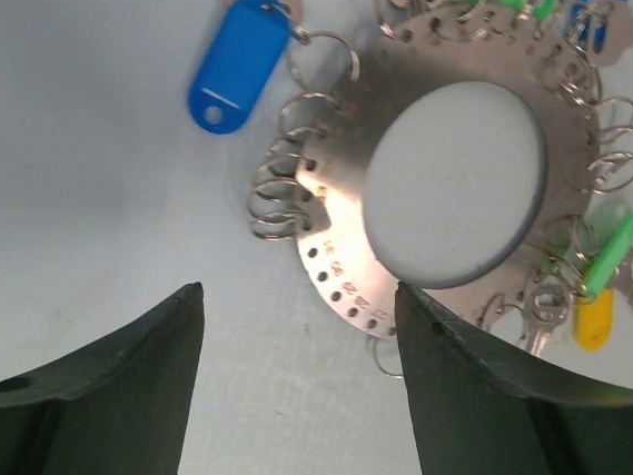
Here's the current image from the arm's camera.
A guess about which side of the blue tag located at (253, 38) the green-tagged key located at (606, 264) is on turned out correct. Which side was guessed, left or right? Right.
From the camera's view, which side of the blue tag located at (253, 38) should you push, left or right, to slide it away from the yellow tag located at (593, 314)? Right.
